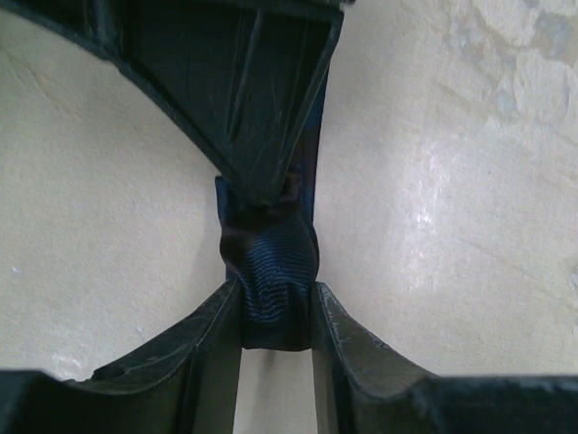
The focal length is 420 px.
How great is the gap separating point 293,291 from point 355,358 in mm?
63

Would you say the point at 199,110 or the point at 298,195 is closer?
the point at 199,110

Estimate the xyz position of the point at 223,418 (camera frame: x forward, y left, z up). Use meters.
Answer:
(0.099, 0.016, -0.048)

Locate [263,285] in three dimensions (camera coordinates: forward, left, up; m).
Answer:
(0.143, 0.009, -0.023)

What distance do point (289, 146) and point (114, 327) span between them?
0.107m

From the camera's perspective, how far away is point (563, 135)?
19.8cm

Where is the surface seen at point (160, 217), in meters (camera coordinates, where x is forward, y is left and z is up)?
(0.184, 0.056, 0.000)

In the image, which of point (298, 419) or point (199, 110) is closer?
point (199, 110)

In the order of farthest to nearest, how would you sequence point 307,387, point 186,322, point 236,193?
point 307,387, point 236,193, point 186,322

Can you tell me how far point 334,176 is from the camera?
0.190 metres

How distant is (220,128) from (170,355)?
82 mm

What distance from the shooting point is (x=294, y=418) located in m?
0.179

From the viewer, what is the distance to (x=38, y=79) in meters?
0.187

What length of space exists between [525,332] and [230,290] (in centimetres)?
14.1

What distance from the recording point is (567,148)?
0.647ft

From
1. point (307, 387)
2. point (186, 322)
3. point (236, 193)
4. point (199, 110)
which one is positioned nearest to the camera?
point (186, 322)

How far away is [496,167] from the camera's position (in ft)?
0.638

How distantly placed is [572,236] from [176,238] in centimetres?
18.2

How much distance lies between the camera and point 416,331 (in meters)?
0.185

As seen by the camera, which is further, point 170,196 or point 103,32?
point 170,196

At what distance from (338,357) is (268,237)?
7.6 centimetres

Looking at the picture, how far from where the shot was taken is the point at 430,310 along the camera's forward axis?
186 millimetres

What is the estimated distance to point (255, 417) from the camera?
17.8 centimetres
